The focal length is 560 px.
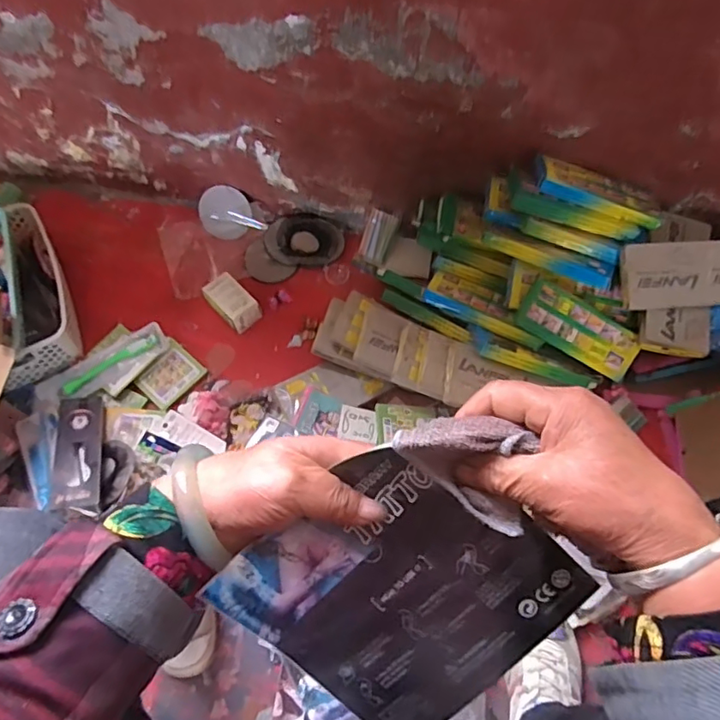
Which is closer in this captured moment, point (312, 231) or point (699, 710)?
point (699, 710)

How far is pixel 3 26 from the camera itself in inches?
28.89

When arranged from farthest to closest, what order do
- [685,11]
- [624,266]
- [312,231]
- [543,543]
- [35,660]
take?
[312,231] → [624,266] → [685,11] → [543,543] → [35,660]

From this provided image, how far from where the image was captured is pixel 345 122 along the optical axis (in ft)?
2.656

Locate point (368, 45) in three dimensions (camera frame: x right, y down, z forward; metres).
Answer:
(0.010, -0.386, 0.685)

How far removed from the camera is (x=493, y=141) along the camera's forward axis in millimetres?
792

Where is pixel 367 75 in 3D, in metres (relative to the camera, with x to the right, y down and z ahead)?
(0.009, -0.371, 0.729)

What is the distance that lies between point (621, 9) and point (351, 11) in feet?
0.969

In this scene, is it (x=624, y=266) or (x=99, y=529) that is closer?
(x=99, y=529)

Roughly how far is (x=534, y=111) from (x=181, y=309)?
0.614 m

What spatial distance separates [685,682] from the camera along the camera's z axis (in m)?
0.233

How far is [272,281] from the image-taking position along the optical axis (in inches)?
38.37

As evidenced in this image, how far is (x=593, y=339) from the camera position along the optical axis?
31.04 inches

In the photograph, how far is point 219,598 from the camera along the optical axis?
1.016ft

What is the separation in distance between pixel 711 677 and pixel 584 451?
101mm

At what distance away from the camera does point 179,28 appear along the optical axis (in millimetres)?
705

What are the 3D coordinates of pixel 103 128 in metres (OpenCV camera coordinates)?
(-0.406, -0.367, 0.886)

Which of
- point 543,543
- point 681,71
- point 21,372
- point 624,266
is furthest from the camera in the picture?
point 21,372

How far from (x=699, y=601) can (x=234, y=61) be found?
76.9 cm

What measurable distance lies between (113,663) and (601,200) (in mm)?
755

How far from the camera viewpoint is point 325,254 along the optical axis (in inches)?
37.95

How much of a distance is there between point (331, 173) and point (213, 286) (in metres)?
0.262

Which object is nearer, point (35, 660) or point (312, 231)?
point (35, 660)
